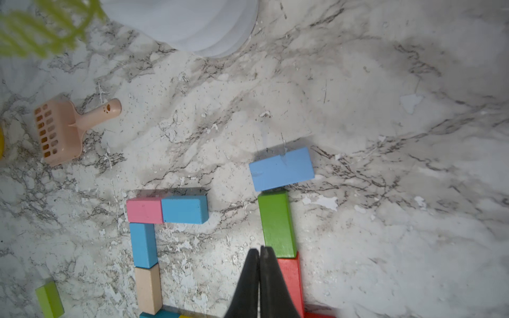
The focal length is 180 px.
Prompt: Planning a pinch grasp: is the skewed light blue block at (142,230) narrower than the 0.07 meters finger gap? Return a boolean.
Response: true

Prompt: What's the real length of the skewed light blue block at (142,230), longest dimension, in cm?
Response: 5.7

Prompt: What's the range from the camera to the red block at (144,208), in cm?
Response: 23.1

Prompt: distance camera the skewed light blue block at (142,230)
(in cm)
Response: 23.6

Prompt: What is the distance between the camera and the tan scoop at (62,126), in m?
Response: 0.264

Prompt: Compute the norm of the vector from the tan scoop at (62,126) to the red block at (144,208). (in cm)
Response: 18.0

